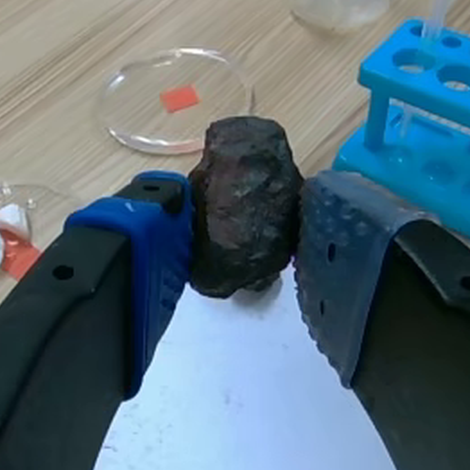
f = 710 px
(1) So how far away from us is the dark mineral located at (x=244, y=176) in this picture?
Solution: 14.2 centimetres
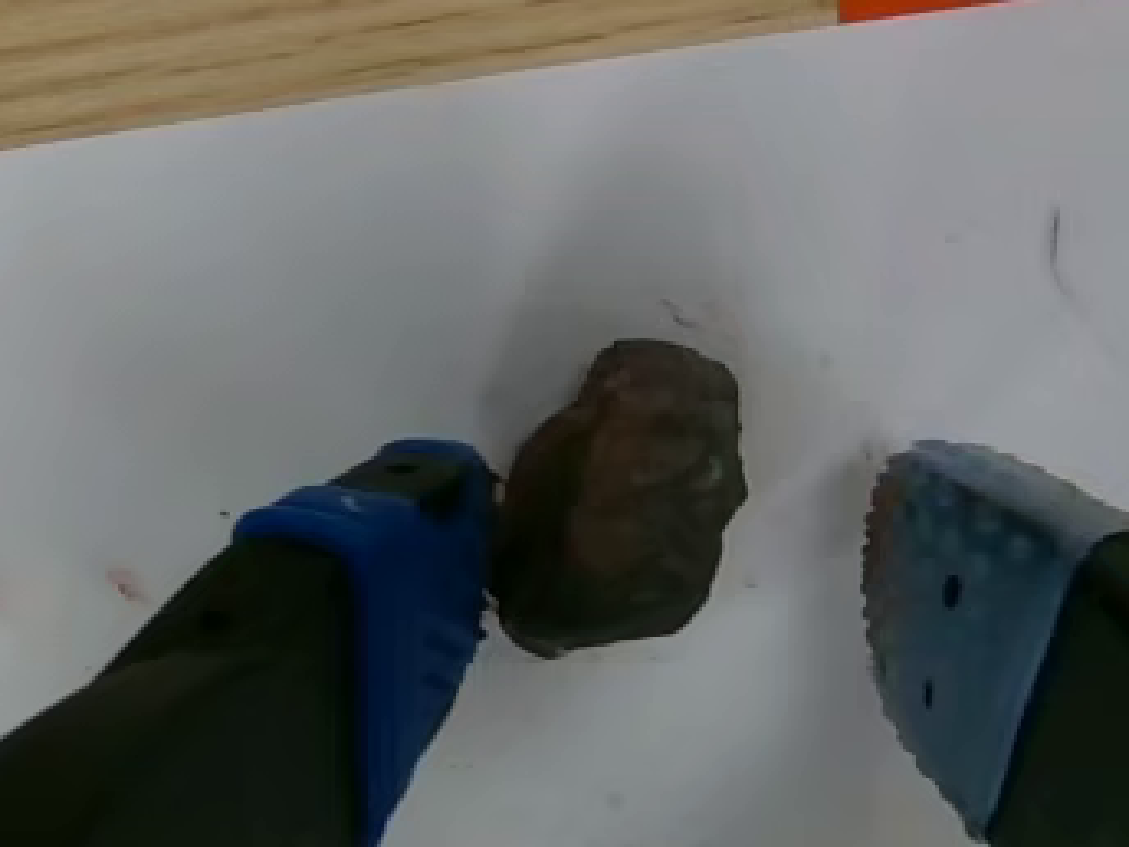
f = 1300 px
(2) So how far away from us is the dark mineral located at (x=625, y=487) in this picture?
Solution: 10.5 centimetres
